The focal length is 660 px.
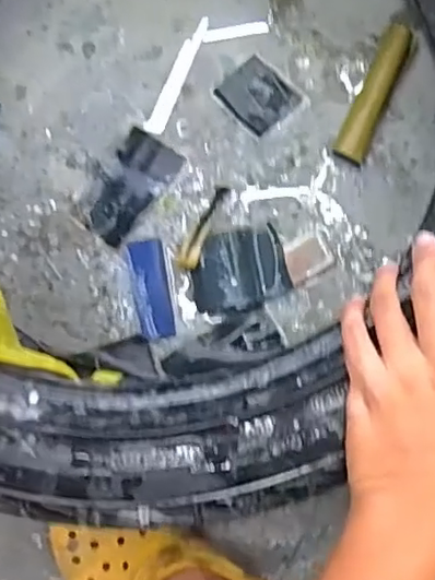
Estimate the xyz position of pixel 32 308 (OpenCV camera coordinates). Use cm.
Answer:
(-18.7, 1.9, 67.1)

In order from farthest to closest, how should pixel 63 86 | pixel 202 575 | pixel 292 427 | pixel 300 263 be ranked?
1. pixel 63 86
2. pixel 300 263
3. pixel 202 575
4. pixel 292 427

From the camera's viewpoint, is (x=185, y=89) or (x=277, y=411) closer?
(x=277, y=411)

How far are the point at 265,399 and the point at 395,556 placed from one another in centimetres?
11.2

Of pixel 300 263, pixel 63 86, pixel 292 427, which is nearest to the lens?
pixel 292 427

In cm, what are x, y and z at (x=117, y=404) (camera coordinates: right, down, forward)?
(-6.1, 7.0, 40.5)

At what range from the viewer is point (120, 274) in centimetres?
66.2

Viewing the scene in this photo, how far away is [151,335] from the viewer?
25.34 inches

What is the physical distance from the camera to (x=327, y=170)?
2.135 feet

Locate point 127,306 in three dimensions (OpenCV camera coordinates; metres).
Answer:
(-0.089, 0.016, 0.656)

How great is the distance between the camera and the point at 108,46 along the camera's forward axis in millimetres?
699

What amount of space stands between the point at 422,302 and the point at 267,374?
10.1 cm

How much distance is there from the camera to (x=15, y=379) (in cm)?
42.1

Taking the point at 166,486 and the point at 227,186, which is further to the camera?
the point at 227,186

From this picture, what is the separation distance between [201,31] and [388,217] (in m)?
0.277

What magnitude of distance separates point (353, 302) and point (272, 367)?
0.063 m

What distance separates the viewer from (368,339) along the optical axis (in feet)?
1.210

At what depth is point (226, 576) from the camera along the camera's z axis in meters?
0.554

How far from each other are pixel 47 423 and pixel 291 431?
14.6 cm

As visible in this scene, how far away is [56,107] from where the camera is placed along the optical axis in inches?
27.60

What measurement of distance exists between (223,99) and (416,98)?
19.3 centimetres

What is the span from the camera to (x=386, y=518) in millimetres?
335

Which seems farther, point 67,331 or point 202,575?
point 67,331
